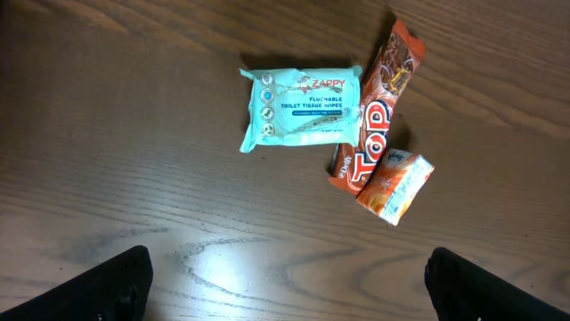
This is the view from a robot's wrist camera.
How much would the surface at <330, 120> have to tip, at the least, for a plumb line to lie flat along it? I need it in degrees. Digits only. 87
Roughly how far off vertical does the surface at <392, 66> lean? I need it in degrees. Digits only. 77
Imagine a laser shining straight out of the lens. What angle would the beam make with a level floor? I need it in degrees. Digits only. 75
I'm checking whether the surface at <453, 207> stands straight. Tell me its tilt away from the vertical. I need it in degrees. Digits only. 90
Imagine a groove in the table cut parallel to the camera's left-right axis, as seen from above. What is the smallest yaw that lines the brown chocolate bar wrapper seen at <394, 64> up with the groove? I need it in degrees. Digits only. 67
